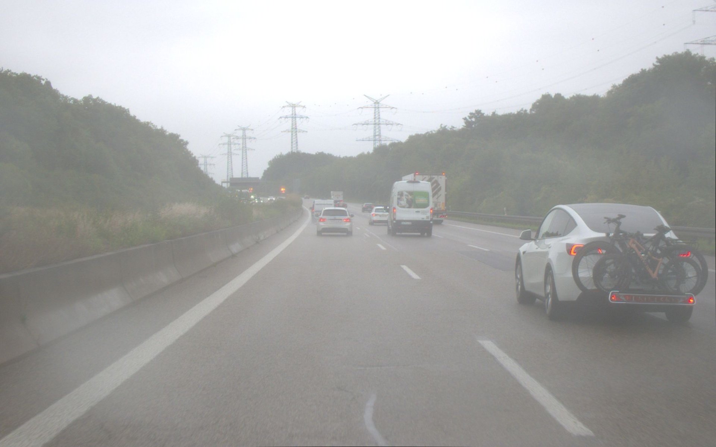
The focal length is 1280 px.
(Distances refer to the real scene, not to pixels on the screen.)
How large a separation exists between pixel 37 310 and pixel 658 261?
7026 millimetres

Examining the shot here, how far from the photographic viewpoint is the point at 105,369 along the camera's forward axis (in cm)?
1193

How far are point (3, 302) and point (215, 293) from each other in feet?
34.2

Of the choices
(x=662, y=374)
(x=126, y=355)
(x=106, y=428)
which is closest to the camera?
(x=106, y=428)

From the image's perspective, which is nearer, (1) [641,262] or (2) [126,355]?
(2) [126,355]

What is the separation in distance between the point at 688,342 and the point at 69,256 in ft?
23.5

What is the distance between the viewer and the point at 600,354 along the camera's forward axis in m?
15.1

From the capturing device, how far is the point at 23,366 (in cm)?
1179

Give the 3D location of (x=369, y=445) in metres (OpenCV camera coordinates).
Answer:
(0.09, 1.46, 8.30)

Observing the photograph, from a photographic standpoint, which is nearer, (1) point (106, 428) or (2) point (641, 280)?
(1) point (106, 428)

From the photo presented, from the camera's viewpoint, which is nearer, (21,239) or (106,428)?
(106,428)

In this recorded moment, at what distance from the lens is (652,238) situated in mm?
14727

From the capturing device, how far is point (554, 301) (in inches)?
598

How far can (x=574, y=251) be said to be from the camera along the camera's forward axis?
1484 cm

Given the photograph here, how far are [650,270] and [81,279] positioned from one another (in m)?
6.74

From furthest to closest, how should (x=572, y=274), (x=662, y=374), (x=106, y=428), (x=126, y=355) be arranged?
(x=572, y=274) > (x=662, y=374) > (x=126, y=355) > (x=106, y=428)

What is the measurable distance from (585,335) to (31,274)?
20.8 ft

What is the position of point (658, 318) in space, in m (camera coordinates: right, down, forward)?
(3.38, 1.10, 14.28)

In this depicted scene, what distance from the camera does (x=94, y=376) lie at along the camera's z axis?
37.6 feet

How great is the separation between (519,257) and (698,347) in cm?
232

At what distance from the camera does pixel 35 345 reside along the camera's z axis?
12472 millimetres

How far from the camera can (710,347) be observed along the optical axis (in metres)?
14.4

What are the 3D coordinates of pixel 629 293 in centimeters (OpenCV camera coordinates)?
(323, 88, 1507)
